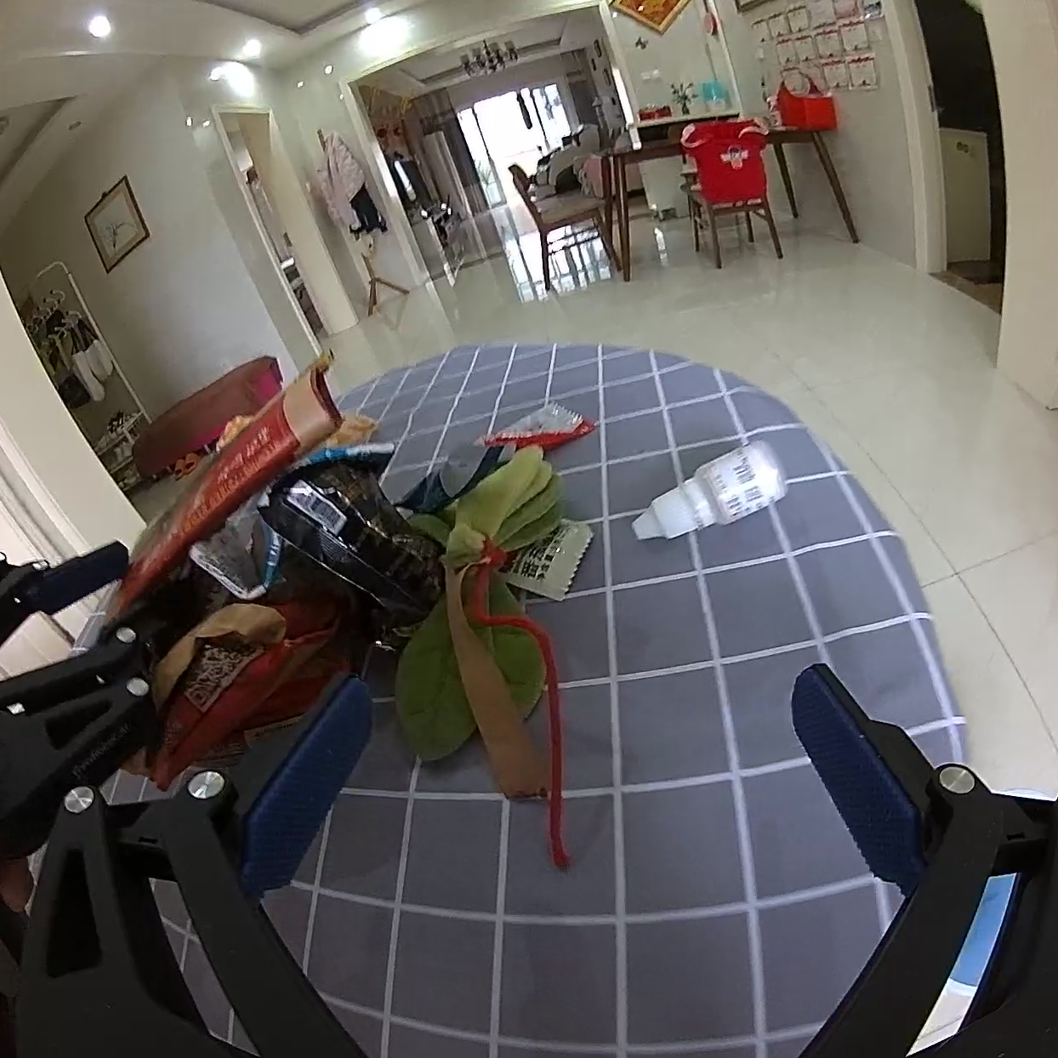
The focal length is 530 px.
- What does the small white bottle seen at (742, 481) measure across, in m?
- 0.021 metres
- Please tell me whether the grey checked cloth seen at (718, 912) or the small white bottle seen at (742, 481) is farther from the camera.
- the small white bottle
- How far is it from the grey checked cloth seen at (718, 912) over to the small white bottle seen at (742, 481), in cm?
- 14.4 centimetres
